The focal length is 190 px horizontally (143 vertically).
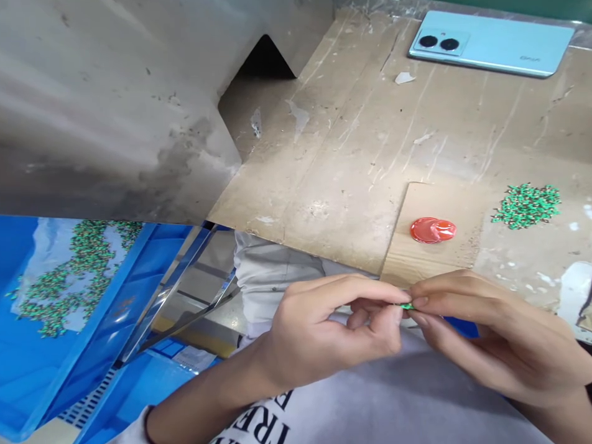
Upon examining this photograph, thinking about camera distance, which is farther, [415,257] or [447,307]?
[415,257]

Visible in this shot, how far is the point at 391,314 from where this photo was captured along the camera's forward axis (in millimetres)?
122

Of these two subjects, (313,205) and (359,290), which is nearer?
(359,290)

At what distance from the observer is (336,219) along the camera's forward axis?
0.227 meters

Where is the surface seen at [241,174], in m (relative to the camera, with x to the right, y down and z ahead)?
(-0.067, -0.080, 0.255)

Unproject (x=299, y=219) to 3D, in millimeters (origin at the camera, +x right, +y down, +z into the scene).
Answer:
(6, -4, 236)

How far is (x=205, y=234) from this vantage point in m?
0.512

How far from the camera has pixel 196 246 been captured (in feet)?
1.699

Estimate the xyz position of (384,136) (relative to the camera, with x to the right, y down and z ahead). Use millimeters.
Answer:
(107, -135, 224)

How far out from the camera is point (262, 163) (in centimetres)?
25.2

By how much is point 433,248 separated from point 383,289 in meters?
0.122

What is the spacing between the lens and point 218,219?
0.841ft

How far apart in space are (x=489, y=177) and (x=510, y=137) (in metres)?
0.064

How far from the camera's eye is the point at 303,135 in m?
0.243

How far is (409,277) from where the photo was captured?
0.659 ft

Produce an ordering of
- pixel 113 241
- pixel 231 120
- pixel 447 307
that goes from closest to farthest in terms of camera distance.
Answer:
pixel 447 307, pixel 231 120, pixel 113 241

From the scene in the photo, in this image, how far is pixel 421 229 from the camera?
185 mm

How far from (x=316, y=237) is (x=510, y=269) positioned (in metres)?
0.215

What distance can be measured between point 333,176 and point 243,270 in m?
0.325

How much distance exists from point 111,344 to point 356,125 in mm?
808

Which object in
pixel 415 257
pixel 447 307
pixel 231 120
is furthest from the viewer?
pixel 231 120

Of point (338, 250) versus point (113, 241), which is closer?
point (338, 250)

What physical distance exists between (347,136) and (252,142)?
0.120 meters
